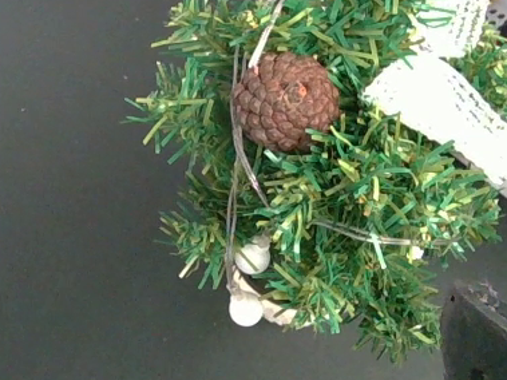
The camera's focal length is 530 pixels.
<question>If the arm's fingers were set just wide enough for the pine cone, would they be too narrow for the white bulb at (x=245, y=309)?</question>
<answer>no</answer>
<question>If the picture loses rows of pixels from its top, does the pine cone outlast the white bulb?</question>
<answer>no</answer>
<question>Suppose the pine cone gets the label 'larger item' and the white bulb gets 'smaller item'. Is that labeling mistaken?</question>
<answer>no</answer>
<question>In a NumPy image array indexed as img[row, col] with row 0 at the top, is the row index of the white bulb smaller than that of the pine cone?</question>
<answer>no</answer>
